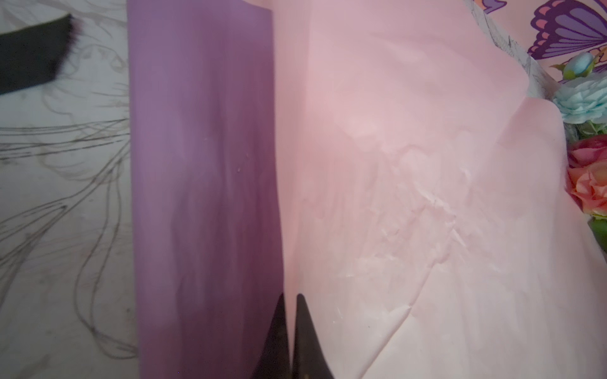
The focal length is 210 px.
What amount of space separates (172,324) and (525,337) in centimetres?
24.3

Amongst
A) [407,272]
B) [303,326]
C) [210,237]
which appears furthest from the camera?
[407,272]

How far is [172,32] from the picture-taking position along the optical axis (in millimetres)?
118

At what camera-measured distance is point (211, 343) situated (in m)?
0.097

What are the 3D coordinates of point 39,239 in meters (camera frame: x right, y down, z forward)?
(-0.099, 0.020, 0.083)

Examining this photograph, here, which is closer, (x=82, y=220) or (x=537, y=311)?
(x=82, y=220)

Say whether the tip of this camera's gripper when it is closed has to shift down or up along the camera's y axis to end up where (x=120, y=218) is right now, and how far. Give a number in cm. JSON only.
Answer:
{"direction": "up", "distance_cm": 3.7}

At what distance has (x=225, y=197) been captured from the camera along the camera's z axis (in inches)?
4.38

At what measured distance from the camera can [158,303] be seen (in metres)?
0.092

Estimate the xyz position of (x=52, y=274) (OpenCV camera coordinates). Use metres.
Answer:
(-0.093, 0.033, 0.082)

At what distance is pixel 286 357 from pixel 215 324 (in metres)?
0.052

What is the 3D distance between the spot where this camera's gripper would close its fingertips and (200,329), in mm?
42

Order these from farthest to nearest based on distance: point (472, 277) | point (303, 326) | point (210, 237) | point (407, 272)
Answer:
point (472, 277) → point (407, 272) → point (210, 237) → point (303, 326)

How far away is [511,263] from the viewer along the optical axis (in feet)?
0.565

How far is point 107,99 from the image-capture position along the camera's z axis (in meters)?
0.103

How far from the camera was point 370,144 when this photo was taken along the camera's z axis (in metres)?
0.130

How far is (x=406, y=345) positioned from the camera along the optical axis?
123 millimetres

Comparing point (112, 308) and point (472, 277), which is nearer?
point (112, 308)

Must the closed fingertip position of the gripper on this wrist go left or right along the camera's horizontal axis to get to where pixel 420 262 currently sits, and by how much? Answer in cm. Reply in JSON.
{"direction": "right", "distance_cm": 8.4}

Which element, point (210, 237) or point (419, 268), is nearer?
point (210, 237)

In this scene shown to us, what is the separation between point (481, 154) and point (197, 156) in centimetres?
22.2

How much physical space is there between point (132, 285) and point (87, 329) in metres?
0.019

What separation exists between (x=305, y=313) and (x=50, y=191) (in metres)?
0.113

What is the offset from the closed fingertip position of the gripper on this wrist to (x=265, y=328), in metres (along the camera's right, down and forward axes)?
(-0.012, 0.017, 0.013)

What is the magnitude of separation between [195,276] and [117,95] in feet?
0.298

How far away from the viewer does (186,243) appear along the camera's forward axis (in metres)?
0.101

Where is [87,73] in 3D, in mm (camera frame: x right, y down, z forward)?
(-98, -50, 102)
